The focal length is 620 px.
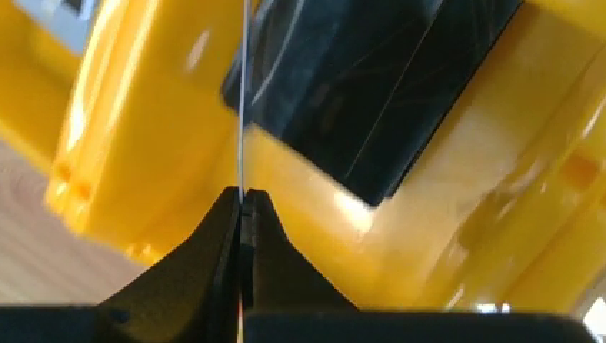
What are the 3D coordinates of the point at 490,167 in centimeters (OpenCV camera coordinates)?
(6.3, -0.2, 21.1)

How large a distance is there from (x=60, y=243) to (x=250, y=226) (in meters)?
0.247

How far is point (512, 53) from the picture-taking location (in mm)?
194

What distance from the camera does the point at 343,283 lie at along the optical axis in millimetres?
250

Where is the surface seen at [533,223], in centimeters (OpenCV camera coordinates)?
(4.9, 1.1, 13.4)

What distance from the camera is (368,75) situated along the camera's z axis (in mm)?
194

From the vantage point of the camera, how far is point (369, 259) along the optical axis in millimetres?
243

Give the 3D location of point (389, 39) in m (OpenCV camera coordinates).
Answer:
(0.026, -0.041, 0.188)

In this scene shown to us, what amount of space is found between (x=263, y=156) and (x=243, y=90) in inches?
1.54

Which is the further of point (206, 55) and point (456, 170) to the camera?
point (456, 170)

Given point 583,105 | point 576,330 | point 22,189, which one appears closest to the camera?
point 576,330

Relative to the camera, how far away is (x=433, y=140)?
0.216 meters

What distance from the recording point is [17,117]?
0.261 m

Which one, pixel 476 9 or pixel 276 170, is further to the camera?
pixel 276 170

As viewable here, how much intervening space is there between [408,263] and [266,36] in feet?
0.329

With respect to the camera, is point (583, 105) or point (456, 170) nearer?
point (583, 105)

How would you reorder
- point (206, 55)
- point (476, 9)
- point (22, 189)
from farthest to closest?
point (22, 189), point (206, 55), point (476, 9)

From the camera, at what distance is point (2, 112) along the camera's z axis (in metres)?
0.260

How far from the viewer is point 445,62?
18.4 cm

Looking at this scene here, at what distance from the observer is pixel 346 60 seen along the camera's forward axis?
0.195 m

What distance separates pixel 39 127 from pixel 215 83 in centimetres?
9.7

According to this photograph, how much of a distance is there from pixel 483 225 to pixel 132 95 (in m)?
0.122

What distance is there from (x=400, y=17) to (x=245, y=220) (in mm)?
94
